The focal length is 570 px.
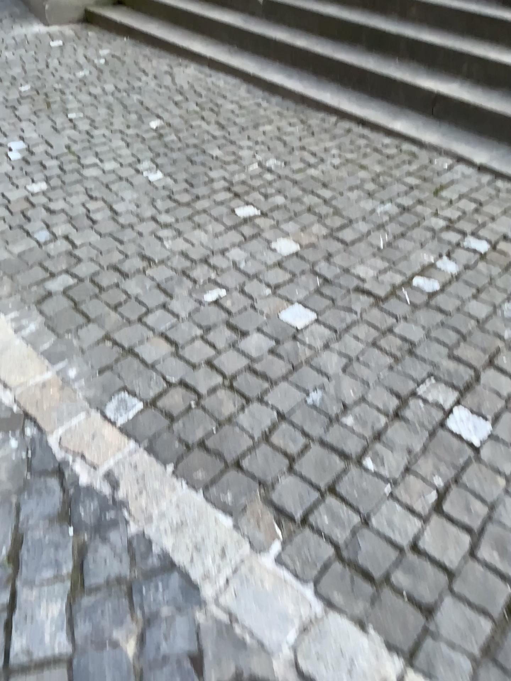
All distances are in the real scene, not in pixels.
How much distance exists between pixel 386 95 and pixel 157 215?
187 cm

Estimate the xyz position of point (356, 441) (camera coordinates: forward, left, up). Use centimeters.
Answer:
(157, -28, -30)

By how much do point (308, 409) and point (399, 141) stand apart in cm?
213

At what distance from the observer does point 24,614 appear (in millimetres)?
1210

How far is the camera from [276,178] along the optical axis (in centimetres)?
287

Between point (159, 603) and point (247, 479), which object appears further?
point (247, 479)

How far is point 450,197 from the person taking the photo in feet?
8.86

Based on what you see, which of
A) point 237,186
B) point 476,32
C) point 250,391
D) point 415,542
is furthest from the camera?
point 476,32

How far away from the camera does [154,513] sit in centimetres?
141

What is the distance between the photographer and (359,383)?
1748 mm

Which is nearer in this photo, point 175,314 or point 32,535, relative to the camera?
point 32,535

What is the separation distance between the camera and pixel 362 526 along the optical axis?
4.51 ft

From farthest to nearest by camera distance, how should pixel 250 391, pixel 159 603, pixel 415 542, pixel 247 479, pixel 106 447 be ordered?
1. pixel 250 391
2. pixel 106 447
3. pixel 247 479
4. pixel 415 542
5. pixel 159 603

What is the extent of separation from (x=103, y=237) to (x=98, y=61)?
2.83 meters

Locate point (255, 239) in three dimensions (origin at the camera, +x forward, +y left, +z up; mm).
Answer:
(2414, -5, 401)

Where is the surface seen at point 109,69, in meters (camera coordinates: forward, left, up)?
(4.38, 1.13, 2.05)

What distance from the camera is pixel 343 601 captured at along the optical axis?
124cm

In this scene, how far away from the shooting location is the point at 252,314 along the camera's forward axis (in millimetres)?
2012

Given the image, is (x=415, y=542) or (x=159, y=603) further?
(x=415, y=542)

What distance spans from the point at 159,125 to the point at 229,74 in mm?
1120

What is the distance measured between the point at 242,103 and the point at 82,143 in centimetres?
114

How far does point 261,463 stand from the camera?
152cm

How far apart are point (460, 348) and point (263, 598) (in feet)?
3.47
